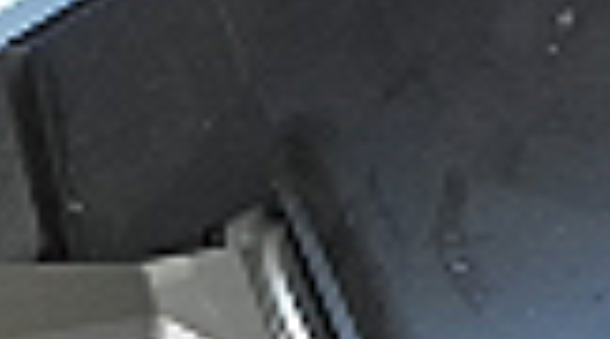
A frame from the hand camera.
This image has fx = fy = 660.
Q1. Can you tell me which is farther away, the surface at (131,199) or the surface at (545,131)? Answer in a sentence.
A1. My answer is the surface at (131,199).

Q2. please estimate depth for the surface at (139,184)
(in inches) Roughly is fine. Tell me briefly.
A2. Roughly 19 inches from the viewpoint.

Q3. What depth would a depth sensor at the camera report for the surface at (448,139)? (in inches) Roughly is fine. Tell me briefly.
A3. Roughly 16 inches from the viewpoint.

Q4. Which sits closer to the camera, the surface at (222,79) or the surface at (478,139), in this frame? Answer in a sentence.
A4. The surface at (478,139) is in front.

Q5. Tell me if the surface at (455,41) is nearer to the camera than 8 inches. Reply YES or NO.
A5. NO

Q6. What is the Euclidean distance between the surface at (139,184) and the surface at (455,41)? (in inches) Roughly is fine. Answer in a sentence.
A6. My estimate is 10 inches.

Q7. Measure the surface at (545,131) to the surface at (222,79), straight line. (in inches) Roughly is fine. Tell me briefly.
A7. approx 9 inches

